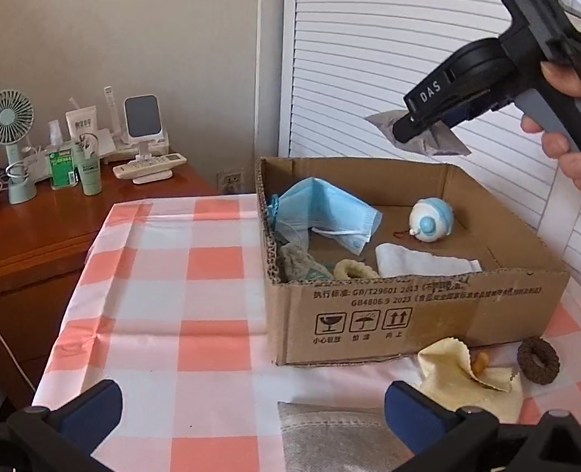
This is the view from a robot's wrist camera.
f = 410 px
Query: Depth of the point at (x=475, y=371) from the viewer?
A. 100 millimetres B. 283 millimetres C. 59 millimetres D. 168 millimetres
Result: B
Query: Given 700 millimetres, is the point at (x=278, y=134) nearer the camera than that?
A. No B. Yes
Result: A
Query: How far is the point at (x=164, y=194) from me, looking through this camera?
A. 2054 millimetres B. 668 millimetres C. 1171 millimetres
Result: B
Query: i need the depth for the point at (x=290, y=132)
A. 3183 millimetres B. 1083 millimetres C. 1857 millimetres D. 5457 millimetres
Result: B
